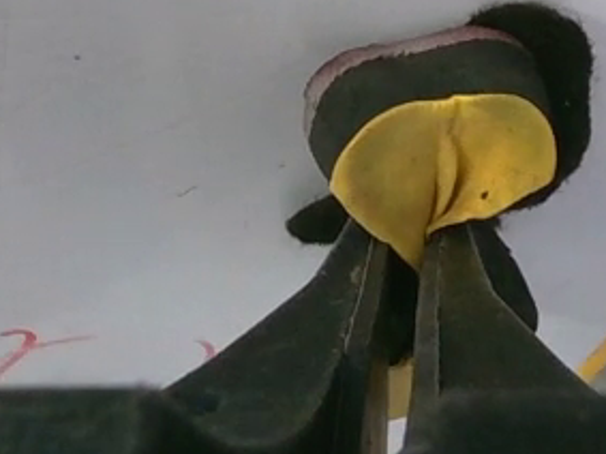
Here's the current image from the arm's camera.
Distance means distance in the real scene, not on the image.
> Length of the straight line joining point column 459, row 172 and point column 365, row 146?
1.5 centimeters
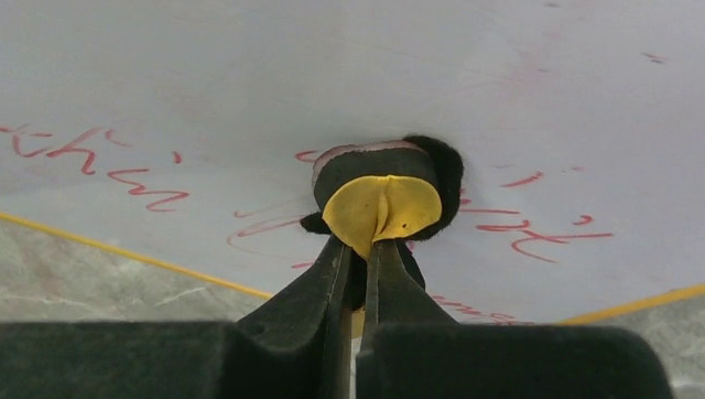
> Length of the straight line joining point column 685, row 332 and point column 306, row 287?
33.6 centimeters
